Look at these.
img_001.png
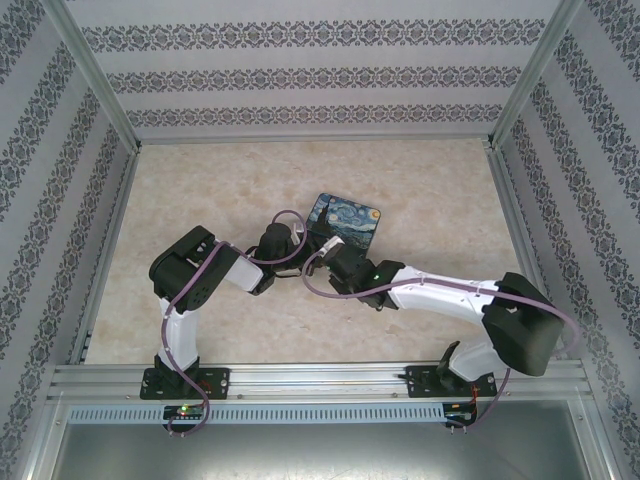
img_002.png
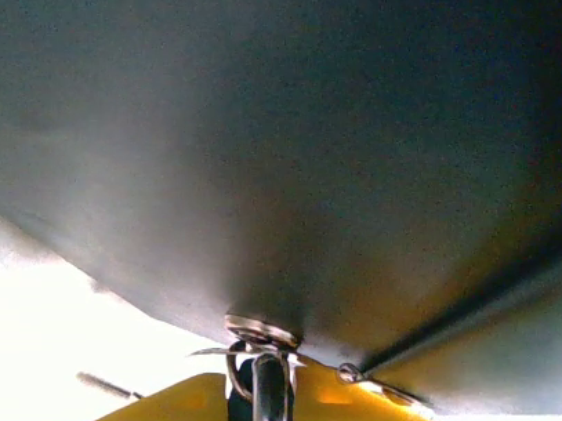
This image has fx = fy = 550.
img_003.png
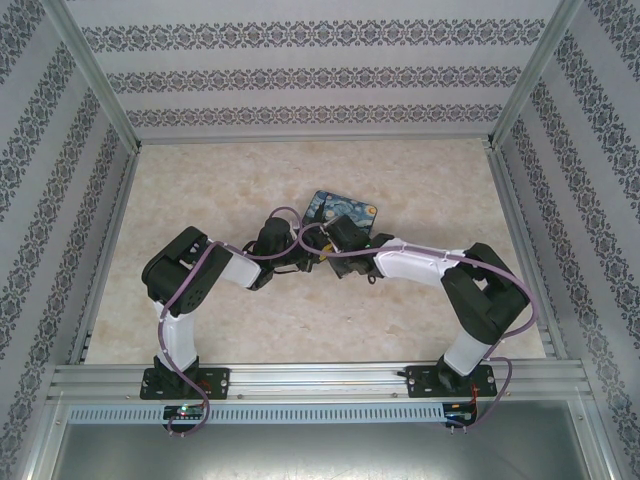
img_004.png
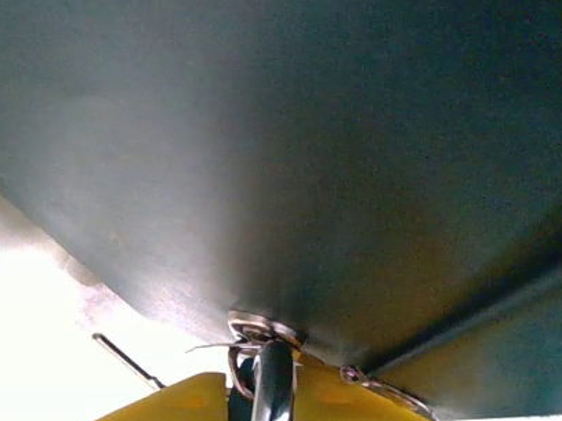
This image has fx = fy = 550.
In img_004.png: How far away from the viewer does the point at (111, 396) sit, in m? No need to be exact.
0.20 m.
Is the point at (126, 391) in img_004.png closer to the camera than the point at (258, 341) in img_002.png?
Nope.
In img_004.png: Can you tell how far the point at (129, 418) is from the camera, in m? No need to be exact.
0.07 m.
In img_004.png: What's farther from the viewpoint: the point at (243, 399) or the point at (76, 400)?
The point at (76, 400).
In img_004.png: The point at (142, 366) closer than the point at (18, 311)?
Nope.
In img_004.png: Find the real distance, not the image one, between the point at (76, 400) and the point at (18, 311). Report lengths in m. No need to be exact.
0.07 m.
